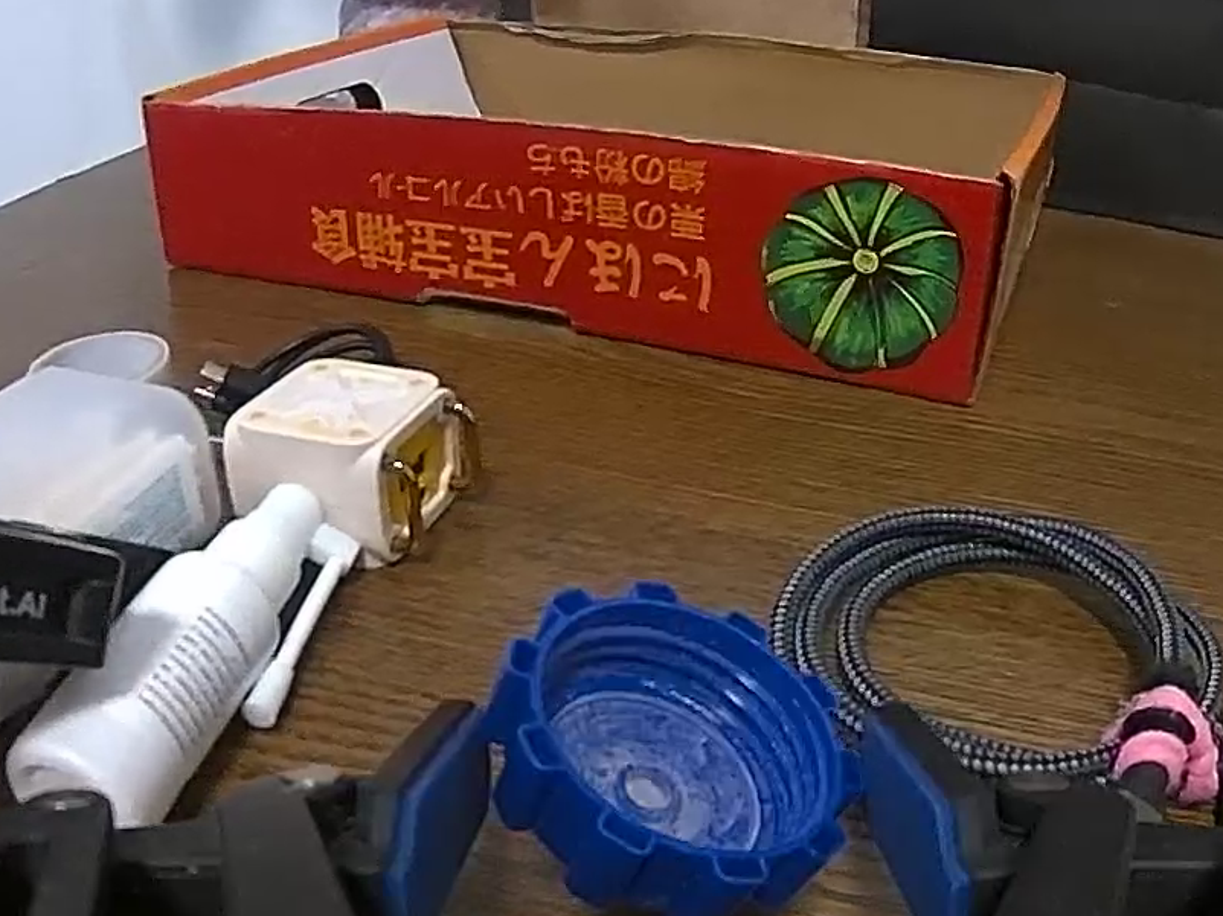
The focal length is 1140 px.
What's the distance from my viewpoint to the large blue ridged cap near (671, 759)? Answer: Approximately 14.7cm
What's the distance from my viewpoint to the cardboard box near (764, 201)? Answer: Approximately 32.9cm
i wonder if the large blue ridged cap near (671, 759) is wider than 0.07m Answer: No
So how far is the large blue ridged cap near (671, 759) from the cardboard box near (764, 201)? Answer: Approximately 21.7cm
